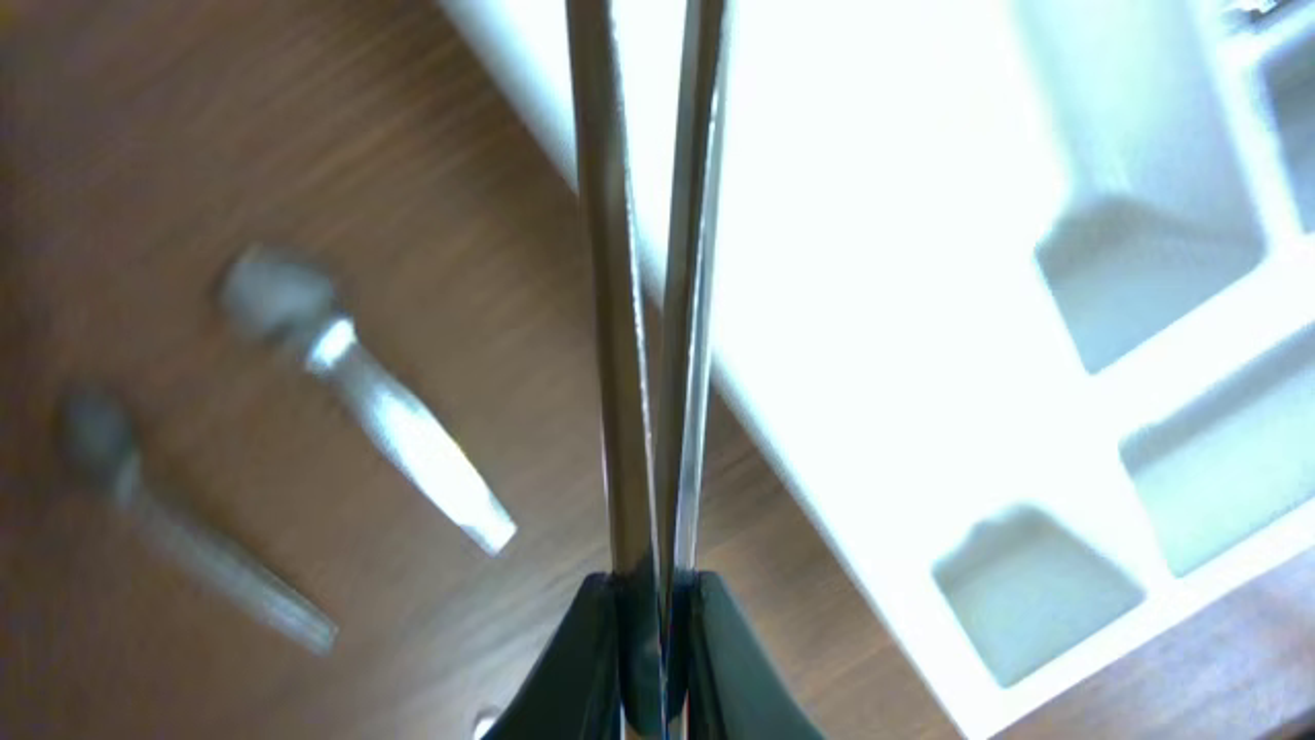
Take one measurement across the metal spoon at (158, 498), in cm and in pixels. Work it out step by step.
Physical span ≈ 12.3 cm
Edges: (64, 403), (302, 645)
Apparent span = √((302 − 64)² + (645 − 403)²) = 339 px
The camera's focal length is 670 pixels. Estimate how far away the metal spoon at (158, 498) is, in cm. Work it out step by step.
Depth = focal length × physical span / apparent span = 670 × 12.3 / 339 = 24.3 cm
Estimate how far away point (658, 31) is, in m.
0.213
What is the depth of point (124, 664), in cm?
26.0
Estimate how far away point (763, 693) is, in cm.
6.1
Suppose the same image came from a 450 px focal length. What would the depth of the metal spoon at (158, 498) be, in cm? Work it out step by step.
Depth = focal length × physical span / apparent span = 450 × 12.3 / 339 = 16.3 cm
